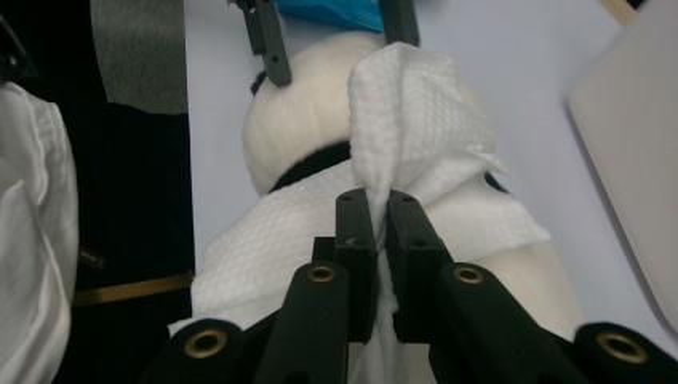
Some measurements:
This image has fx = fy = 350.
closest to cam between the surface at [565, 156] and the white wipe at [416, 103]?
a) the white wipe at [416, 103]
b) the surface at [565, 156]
a) the white wipe at [416, 103]
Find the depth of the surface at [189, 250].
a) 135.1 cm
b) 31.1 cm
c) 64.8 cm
b) 31.1 cm
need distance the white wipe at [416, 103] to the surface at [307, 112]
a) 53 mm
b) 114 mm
a) 53 mm
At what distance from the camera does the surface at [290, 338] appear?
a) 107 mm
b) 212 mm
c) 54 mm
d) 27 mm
c) 54 mm
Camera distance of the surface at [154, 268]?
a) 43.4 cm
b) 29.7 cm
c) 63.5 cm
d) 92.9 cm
b) 29.7 cm
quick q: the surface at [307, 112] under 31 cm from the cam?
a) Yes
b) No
a) Yes
